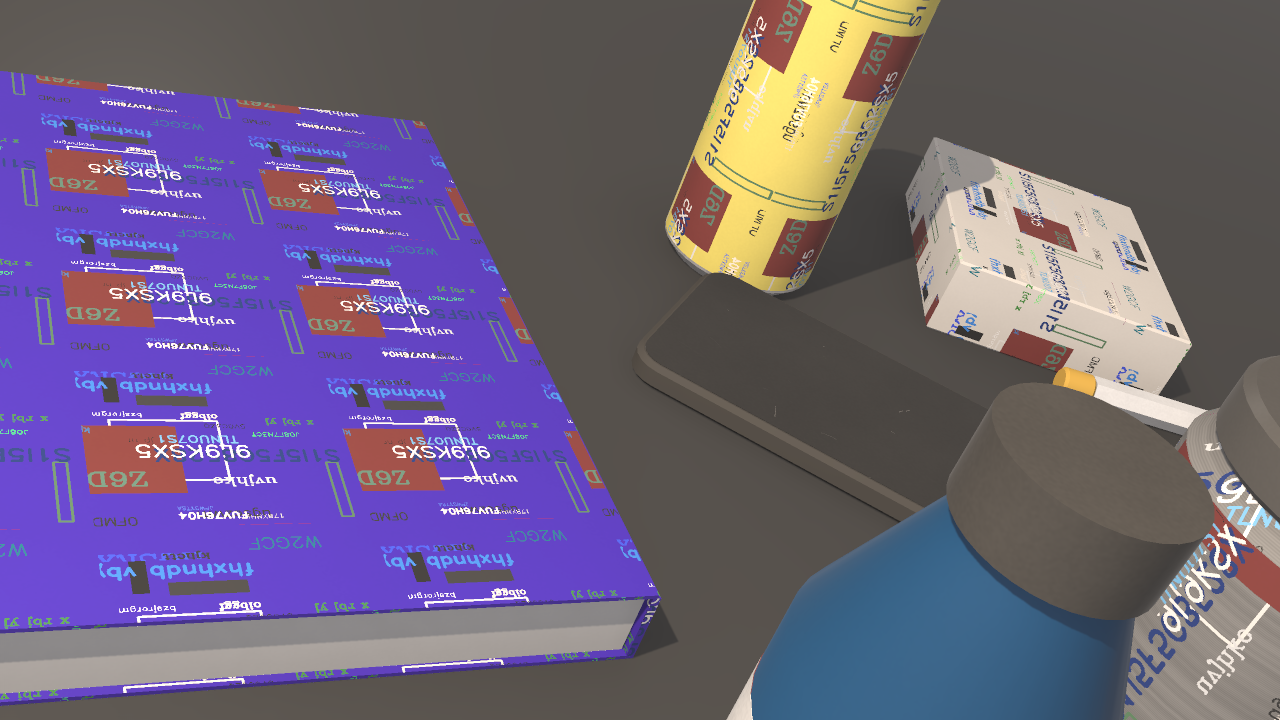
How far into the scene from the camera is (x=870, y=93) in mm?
435

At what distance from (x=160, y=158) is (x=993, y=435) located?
11.01 inches

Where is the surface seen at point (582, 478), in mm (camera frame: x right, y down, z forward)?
(-14, 28, 335)

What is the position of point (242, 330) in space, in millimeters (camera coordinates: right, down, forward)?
(-94, -7, 337)

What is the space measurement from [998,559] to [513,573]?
0.15 m

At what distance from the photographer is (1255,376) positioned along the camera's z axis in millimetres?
312

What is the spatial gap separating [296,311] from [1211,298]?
1.373ft

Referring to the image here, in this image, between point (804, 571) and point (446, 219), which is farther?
point (446, 219)

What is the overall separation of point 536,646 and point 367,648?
0.127ft

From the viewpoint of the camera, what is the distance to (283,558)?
0.28 meters

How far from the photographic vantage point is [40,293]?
32.3 cm

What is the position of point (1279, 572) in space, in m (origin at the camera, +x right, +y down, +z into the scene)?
(0.130, 0.043, 0.290)

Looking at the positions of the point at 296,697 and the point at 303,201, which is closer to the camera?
the point at 296,697

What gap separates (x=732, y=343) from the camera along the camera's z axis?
43.1 centimetres

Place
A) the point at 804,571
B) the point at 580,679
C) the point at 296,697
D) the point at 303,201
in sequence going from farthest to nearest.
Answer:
the point at 303,201
the point at 804,571
the point at 580,679
the point at 296,697

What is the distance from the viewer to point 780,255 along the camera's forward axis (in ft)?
1.52

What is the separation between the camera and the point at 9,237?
0.34 metres

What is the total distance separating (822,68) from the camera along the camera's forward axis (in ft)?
1.40

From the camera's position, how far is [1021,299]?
49.0 cm

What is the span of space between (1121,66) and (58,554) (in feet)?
2.44

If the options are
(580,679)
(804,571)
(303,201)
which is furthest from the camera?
(303,201)

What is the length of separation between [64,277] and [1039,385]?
0.774ft
